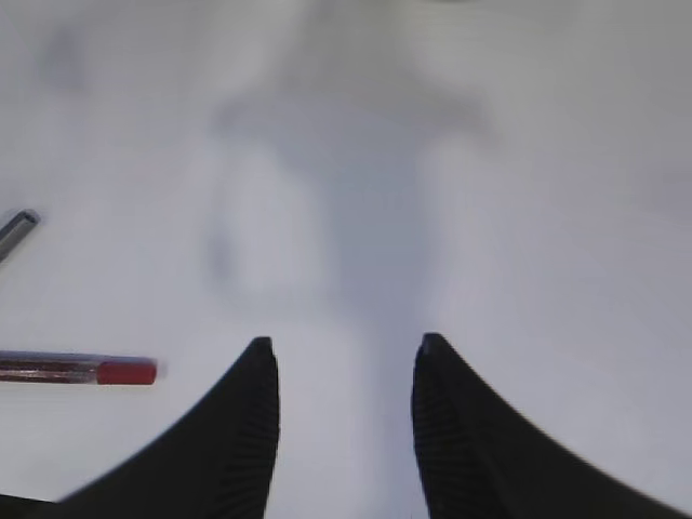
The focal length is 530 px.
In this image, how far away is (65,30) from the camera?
0.34 metres

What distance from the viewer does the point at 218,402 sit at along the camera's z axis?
0.288 feet

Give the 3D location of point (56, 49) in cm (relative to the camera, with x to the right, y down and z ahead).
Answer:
(-18.4, -12.0, 33.9)

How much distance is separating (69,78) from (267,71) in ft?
0.41

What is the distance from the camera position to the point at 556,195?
1.186 feet

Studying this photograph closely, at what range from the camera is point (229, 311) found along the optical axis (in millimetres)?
348

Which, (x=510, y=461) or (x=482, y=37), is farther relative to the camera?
(x=482, y=37)

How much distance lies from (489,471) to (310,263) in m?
0.29

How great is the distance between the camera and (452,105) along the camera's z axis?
1.169 feet

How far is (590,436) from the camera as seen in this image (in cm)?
36.5

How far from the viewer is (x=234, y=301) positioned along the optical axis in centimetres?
34.8

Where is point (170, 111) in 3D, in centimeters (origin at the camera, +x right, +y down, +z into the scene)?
(-11.5, -8.2, 34.4)

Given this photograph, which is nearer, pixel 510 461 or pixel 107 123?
pixel 510 461

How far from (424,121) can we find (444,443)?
28.9cm

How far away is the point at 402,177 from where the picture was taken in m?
0.35

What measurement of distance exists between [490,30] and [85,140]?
27.3 centimetres
